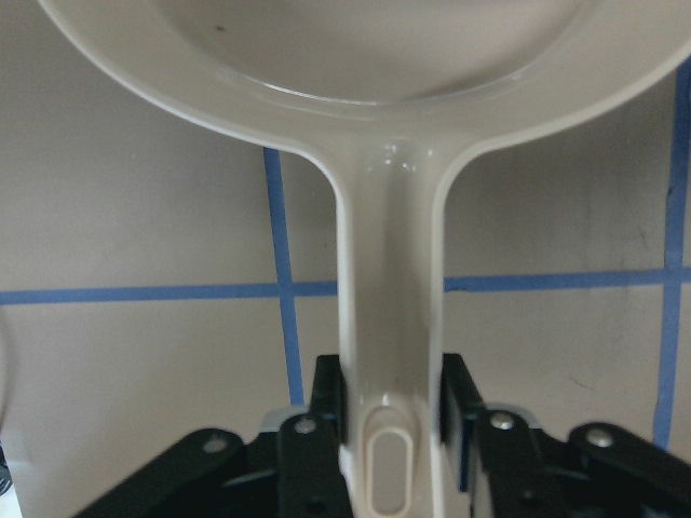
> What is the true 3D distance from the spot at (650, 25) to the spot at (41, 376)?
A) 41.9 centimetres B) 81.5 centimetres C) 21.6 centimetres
A)
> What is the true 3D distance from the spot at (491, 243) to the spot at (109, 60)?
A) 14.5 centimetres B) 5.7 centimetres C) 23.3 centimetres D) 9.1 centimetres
C)
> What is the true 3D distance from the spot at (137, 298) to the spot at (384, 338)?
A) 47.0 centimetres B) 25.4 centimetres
B)
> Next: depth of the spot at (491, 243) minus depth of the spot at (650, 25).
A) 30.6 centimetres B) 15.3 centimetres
B)
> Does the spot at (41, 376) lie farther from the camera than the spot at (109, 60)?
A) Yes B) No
A)
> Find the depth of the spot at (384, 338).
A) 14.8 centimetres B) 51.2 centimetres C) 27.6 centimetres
A)
